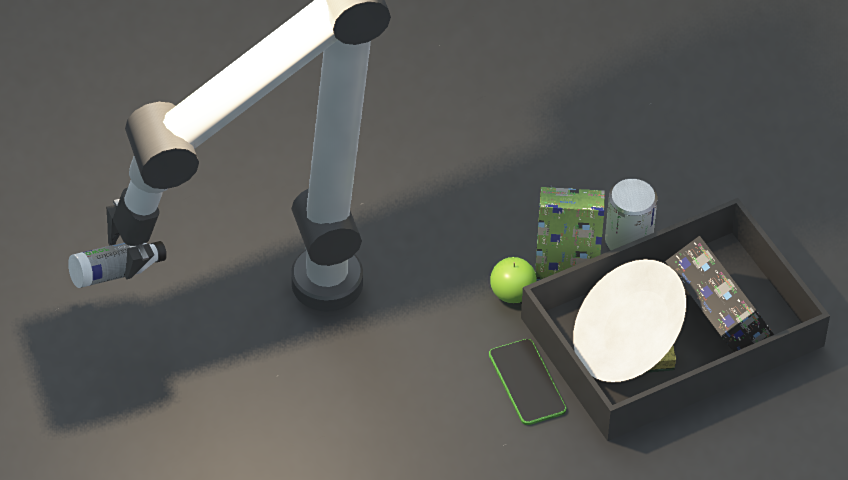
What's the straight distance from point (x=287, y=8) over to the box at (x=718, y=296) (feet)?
3.1

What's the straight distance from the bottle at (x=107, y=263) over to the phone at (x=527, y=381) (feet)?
2.1

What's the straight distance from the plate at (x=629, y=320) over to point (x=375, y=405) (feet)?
1.3

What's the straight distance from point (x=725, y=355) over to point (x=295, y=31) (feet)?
2.9

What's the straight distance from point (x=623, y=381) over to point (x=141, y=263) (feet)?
2.4

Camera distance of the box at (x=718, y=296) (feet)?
15.4

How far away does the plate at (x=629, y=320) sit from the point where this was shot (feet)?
15.6

